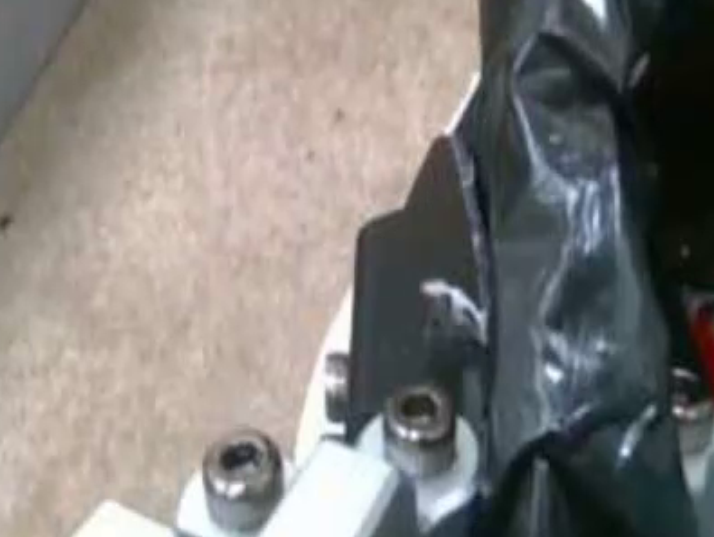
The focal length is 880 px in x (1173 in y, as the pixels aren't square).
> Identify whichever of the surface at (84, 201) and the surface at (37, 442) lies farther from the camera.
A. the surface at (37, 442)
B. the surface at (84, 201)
B. the surface at (84, 201)
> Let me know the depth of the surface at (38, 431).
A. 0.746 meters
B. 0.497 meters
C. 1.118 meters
B. 0.497 meters
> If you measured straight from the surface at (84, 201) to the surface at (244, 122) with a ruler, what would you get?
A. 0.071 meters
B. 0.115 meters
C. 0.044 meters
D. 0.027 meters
B. 0.115 meters
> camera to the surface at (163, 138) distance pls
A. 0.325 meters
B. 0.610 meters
B. 0.610 meters
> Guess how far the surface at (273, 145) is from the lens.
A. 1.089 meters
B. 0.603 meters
B. 0.603 meters
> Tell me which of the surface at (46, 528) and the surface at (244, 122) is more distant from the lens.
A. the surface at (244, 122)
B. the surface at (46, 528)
A. the surface at (244, 122)
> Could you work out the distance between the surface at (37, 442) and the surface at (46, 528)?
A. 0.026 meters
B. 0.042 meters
B. 0.042 meters
